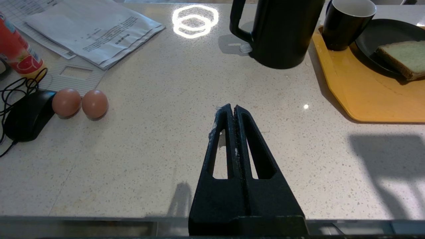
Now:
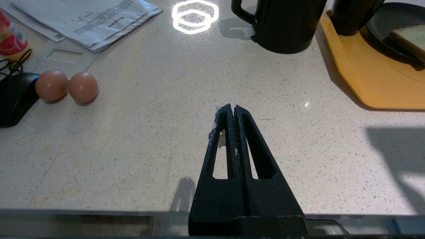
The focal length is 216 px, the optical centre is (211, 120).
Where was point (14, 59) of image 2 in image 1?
[30, 77]
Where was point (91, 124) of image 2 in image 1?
[102, 138]
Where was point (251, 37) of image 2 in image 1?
[248, 53]
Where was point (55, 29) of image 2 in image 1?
[67, 47]
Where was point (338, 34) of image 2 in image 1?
[329, 49]
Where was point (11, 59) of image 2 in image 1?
[27, 77]
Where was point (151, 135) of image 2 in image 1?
[158, 148]
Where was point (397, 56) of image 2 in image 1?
[384, 71]
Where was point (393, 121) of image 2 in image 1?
[378, 133]
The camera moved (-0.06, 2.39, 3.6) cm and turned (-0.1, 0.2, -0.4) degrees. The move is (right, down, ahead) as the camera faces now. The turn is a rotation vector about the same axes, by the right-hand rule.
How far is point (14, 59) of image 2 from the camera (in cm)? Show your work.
In image 1: (30, 77)
Lens distortion: small
Without the rotation = (30, 77) rotated by (0.1, -0.2, 0.4) degrees = (29, 75)
Disparity in y = 75 - 59 = 16 px
Pixels from centre = 75 - 120 = -45 px
Depth = (focal length × move down - pixels from centre × move ahead) / disparity = (216 × 2.39 - (-45) × 3.6) / 16 = (516.24 - (-162)) / 16 = 678.24 / 16 = 42.4 cm
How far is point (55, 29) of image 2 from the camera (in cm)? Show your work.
In image 1: (67, 47)
Lens distortion: small
Without the rotation = (67, 47) rotated by (0.1, -0.2, 0.4) degrees = (66, 45)
Disparity in y = 45 - 29 = 16 px
Pixels from centre = 45 - 120 = -75 px
Depth = (focal length × move down - pixels from centre × move ahead) / disparity = (216 × 2.39 - (-75) × 3.6) / 16 = (516.24 - (-270)) / 16 = 786.24 / 16 = 49.1 cm
